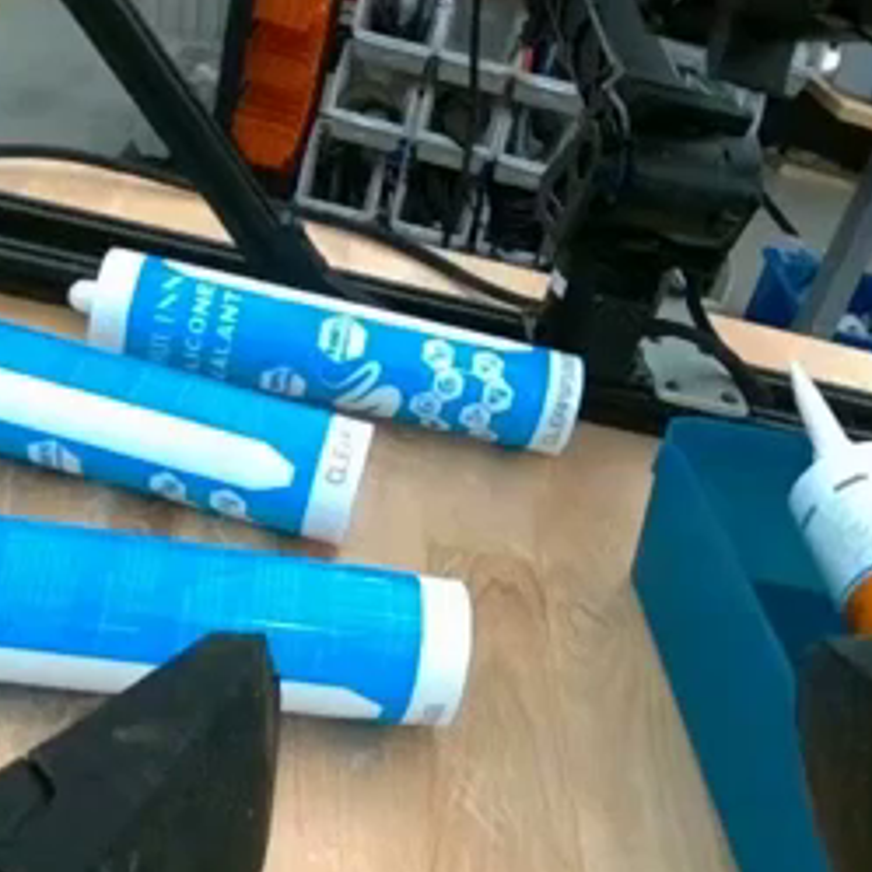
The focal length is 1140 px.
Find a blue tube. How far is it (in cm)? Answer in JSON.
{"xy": [306, 348], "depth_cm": 48.4}
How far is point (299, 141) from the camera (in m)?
2.26
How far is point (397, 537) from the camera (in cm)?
44.7
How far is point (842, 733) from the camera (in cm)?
9.3
